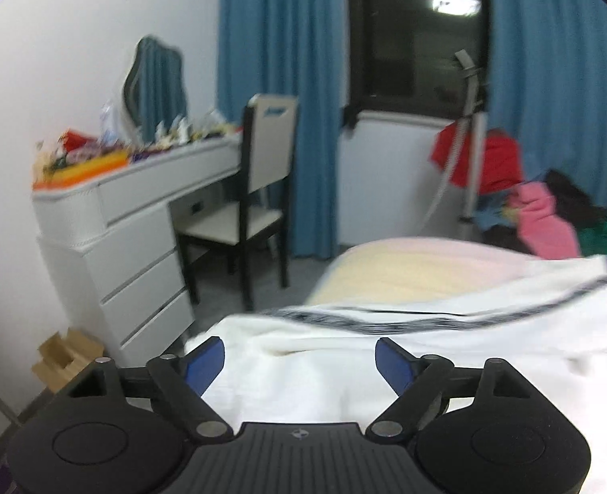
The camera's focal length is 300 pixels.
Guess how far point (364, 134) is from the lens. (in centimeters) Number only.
162.8
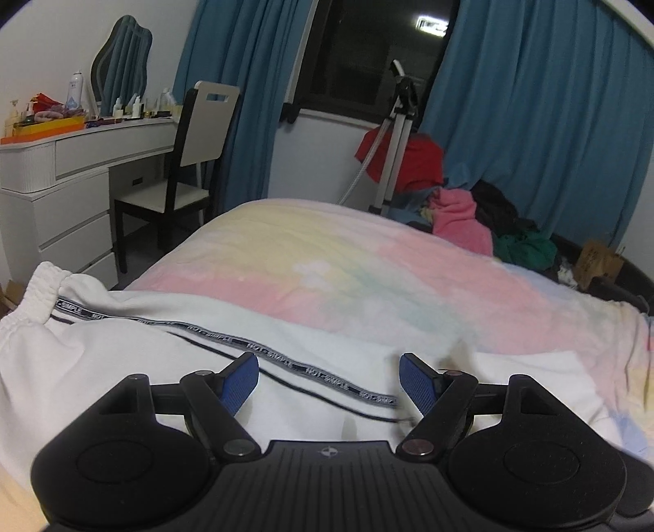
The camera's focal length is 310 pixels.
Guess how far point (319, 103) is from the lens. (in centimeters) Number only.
164.6
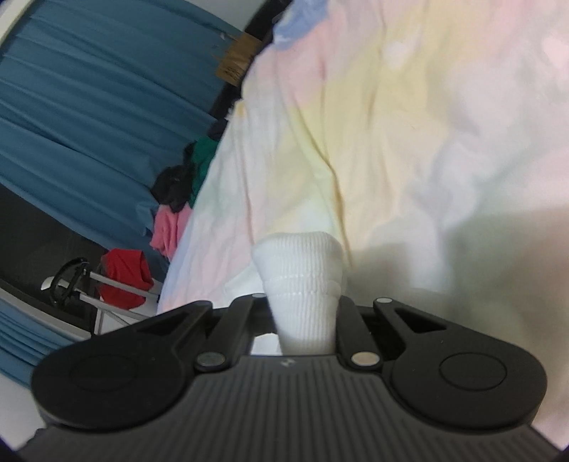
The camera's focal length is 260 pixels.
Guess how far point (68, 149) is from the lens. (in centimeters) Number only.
114.2
